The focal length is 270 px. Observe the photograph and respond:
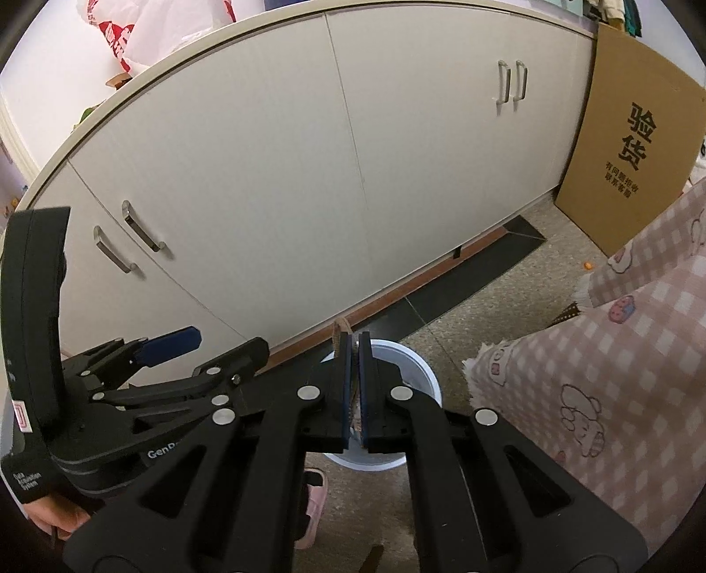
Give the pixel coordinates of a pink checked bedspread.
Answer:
(618, 374)

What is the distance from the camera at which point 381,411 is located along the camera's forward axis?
0.244 feet

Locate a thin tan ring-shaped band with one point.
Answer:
(340, 335)

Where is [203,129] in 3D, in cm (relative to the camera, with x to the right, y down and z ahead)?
(-19.1, -17.9, 27.0)

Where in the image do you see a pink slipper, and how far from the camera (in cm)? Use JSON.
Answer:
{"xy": [313, 502], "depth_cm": 48.3}

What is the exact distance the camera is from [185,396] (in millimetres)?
85

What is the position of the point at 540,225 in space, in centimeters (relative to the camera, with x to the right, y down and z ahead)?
(73.7, -18.5, 88.7)

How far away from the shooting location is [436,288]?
83.9 centimetres

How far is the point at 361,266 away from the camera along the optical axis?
2.134 feet

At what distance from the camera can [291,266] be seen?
535 millimetres

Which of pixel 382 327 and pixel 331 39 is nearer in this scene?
pixel 331 39

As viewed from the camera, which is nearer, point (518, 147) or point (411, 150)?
point (411, 150)

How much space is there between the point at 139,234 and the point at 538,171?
1070 mm

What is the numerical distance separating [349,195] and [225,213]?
216mm

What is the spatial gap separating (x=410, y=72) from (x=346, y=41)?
12.1 centimetres

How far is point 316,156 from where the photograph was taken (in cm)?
38.5

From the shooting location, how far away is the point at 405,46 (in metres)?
0.294

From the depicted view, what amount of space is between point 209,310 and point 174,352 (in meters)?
0.391

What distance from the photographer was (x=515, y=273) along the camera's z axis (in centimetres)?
80.3

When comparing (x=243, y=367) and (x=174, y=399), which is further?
(x=243, y=367)
